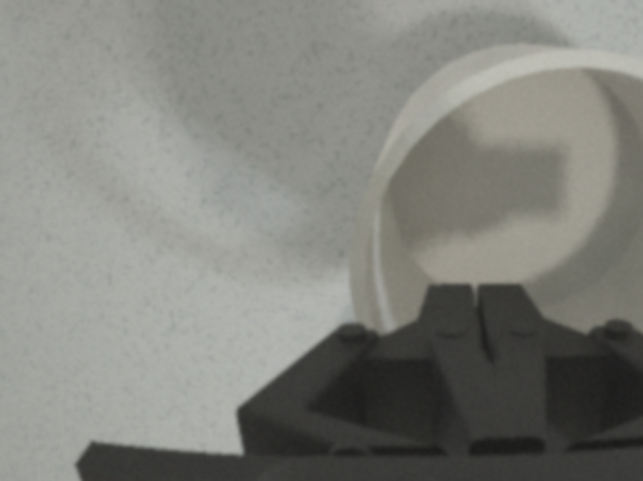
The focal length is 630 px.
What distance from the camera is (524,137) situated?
17.2cm

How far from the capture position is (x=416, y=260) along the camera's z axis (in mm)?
190

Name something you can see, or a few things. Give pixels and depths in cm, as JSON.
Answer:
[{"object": "mug", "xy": [571, 201], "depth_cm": 17.6}]

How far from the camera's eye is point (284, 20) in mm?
178

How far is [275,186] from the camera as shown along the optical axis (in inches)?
7.63

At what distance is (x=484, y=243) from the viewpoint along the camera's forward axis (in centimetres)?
18.4

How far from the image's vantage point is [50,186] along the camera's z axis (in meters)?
0.208

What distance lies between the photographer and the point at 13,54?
0.640ft

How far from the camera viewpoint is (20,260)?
219 mm
